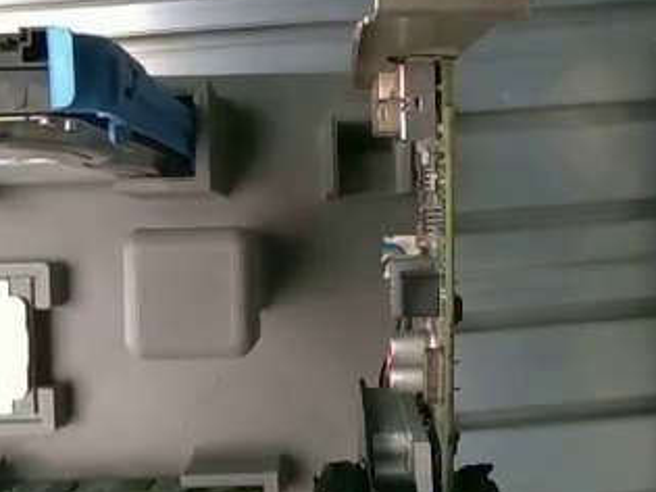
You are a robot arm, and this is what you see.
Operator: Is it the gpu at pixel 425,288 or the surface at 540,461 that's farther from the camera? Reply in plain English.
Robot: Between the gpu at pixel 425,288 and the surface at 540,461, the object deeper in the scene is the surface at 540,461.
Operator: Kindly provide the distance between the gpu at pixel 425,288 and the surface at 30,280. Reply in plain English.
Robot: The straight-line distance between the gpu at pixel 425,288 and the surface at 30,280 is 20.3 centimeters.
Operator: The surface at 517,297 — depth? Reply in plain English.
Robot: The surface at 517,297 appears at a camera distance of 32.5 centimeters.
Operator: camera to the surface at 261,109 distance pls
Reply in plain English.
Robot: Relative to the camera, the surface at 261,109 sits at a depth of 32.1 centimeters.
